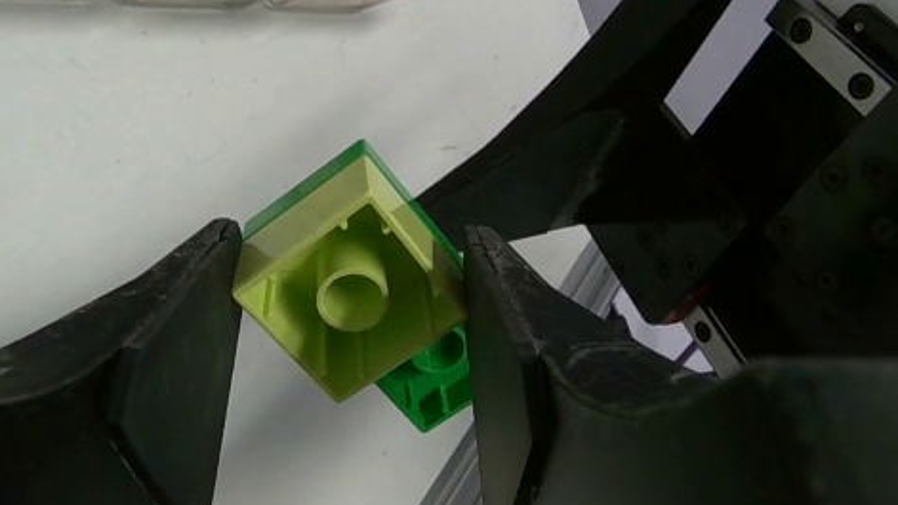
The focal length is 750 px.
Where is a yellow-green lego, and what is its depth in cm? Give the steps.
Location: (349, 275)
Endpoints: (284, 197), (408, 356)
Size in pixels = sqrt((408 - 284)**2 + (356 - 197)**2) = 202 px
Real size ~ 3.9 cm
Depth = focal length * real size / size in pixels = 750 * 3.9 / 202 = 14.5 cm
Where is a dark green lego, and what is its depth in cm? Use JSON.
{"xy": [429, 387], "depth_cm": 16.7}
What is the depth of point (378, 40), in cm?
41.7
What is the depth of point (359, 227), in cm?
14.1
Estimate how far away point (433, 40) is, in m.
0.46
